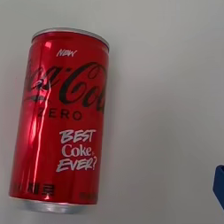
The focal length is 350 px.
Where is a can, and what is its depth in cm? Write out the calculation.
Location: (60, 119)
Opposite edges: (52, 212), (68, 29)
Span in the image = √((68 - 52)² + (212 - 29)²) = 184 px
True span ≈ 10.2 cm
Distance = focal length × true span / span in the image = 350 × 10.2 / 184 = 19.4 cm
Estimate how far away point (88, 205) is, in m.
0.188
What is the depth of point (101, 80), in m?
0.210
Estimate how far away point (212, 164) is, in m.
0.252
